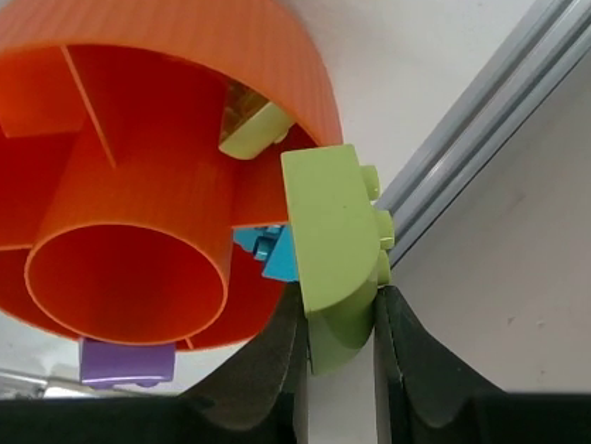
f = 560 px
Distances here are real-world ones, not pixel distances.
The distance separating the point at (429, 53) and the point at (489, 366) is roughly 17.1 cm.
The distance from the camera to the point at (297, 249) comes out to 12.5 cm.
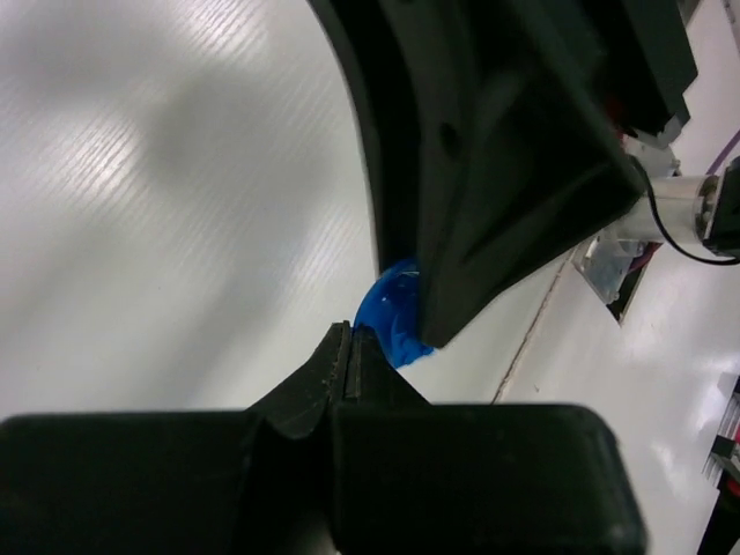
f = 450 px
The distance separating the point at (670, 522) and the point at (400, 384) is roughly 76.3 cm.
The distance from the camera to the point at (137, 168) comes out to 23.4 cm.
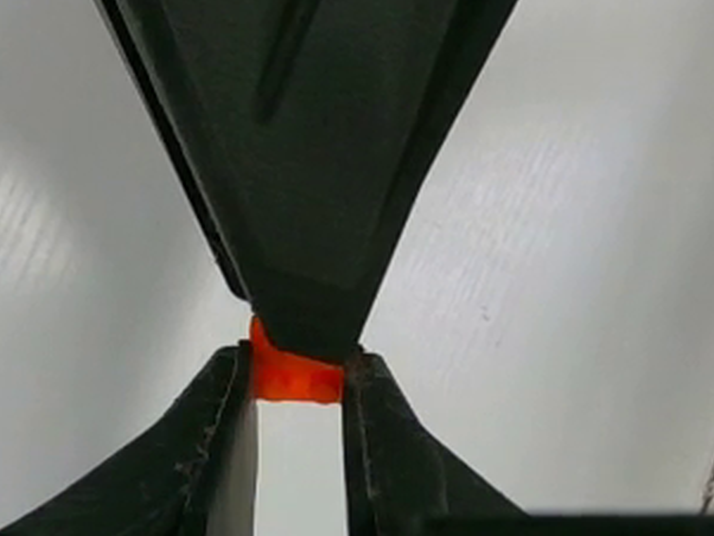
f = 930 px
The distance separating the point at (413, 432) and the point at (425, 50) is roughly 4.8 cm.
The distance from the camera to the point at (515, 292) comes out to 35.9 cm.
